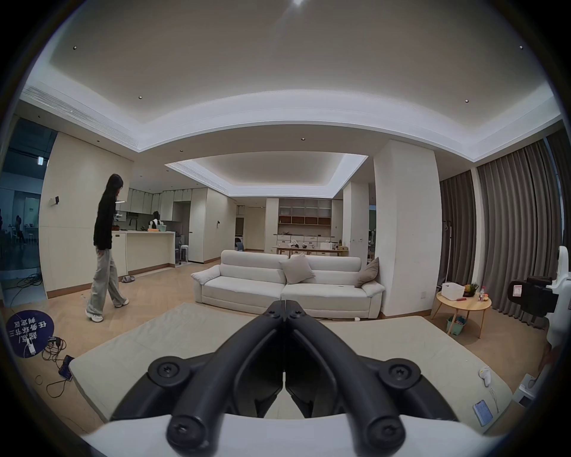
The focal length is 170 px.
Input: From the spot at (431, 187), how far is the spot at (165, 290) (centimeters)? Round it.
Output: I get 440cm.
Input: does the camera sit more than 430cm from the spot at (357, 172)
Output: Nope.
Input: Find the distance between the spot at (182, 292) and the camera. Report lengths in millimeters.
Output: Close to 2388mm.
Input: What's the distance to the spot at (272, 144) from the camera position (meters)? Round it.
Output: 2.25m.
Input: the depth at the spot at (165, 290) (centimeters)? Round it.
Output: About 234cm.
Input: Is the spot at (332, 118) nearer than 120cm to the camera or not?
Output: Nope.
